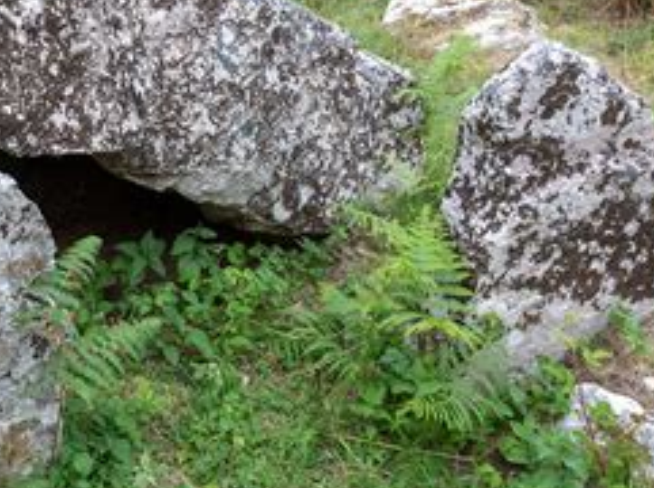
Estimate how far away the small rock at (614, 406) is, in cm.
443.8
